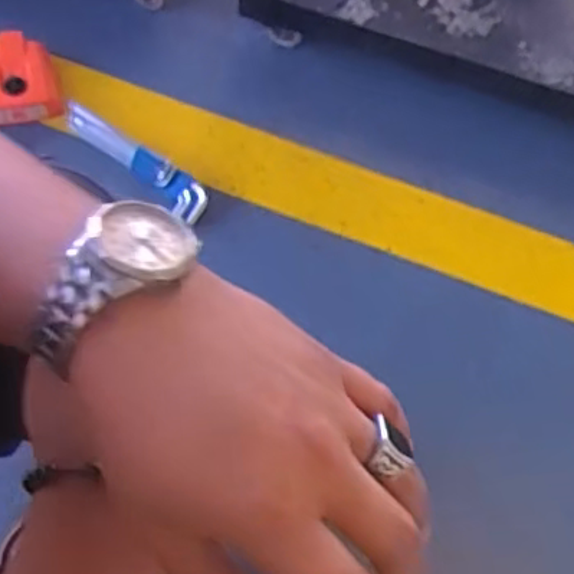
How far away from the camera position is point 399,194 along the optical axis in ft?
3.432

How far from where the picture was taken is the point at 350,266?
1030mm

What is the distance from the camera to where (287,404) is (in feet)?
0.938

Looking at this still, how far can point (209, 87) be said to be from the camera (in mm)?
1200

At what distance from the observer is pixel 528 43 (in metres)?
1.090

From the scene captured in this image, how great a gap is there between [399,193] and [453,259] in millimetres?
107

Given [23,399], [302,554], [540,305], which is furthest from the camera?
[540,305]

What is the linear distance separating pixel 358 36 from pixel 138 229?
0.867 meters

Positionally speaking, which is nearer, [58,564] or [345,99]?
[58,564]

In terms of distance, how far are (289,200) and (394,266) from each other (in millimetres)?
153

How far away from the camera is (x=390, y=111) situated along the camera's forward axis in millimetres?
1093

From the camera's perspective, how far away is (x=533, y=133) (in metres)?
1.065

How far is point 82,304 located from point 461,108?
2.886ft

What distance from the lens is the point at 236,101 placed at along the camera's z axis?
3.949 ft

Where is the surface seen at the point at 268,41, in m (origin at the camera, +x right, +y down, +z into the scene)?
(-0.025, -0.340, 1.119)

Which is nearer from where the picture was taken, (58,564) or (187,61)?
(58,564)

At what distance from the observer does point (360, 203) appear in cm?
103.8

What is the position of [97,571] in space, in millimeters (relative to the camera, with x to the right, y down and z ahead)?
(-77, 114, 345)

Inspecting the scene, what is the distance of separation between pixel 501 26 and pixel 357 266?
39.1cm

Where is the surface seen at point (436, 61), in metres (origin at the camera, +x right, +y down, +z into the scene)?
(0.196, -0.296, 1.076)

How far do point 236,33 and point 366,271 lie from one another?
38.2cm

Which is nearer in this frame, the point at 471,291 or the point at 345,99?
the point at 471,291

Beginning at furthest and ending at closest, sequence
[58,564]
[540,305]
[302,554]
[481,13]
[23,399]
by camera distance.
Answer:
[481,13]
[540,305]
[23,399]
[58,564]
[302,554]
